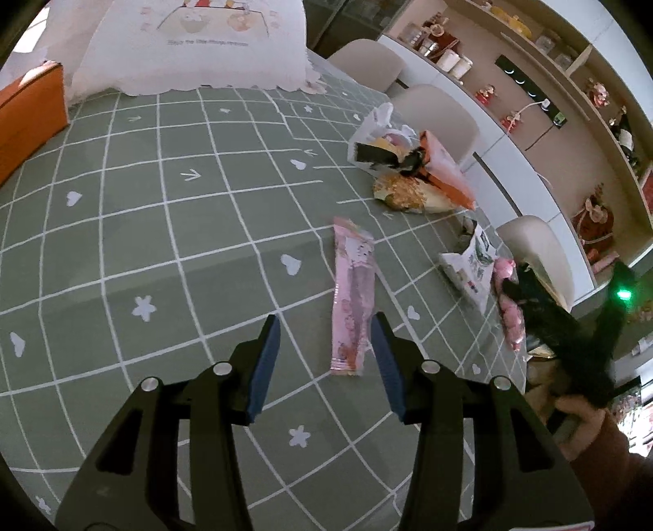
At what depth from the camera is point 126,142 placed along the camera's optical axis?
0.471 ft

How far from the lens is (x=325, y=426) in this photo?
0.12 metres

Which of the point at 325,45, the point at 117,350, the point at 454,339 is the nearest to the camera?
the point at 117,350

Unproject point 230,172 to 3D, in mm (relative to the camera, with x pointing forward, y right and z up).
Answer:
(181, -74, 70)

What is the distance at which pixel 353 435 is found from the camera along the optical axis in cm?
12.8

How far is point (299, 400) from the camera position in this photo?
0.13 metres

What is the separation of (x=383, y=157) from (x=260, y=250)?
0.15 m

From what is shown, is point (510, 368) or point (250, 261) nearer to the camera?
point (250, 261)

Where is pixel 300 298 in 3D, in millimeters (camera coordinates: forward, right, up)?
(159, -15, -25)

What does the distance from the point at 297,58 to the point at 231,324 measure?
397 mm

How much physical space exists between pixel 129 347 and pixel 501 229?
676 millimetres

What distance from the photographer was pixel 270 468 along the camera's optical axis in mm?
98

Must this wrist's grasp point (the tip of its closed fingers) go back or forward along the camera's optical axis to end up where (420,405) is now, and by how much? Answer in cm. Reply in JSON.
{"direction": "back", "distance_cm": 6.9}

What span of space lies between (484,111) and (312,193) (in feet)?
3.57

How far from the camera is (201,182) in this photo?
0.536ft

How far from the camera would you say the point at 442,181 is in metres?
0.26

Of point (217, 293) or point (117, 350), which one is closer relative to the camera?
point (117, 350)

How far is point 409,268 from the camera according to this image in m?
0.23

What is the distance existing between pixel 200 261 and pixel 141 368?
0.239ft

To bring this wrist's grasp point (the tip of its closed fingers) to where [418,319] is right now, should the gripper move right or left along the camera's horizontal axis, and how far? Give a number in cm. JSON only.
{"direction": "right", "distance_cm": 8.2}

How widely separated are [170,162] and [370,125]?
203 mm

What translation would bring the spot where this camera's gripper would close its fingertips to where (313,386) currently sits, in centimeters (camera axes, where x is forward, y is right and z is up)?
(0.4, -0.6, -4.0)

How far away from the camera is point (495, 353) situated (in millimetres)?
243

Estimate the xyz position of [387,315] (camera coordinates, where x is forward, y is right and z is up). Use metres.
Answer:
(0.186, 0.049, -0.043)

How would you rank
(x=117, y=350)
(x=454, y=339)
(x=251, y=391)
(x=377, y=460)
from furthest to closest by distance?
(x=454, y=339)
(x=377, y=460)
(x=117, y=350)
(x=251, y=391)

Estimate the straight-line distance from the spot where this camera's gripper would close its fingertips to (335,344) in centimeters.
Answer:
3.1

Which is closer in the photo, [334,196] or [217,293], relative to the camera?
[217,293]
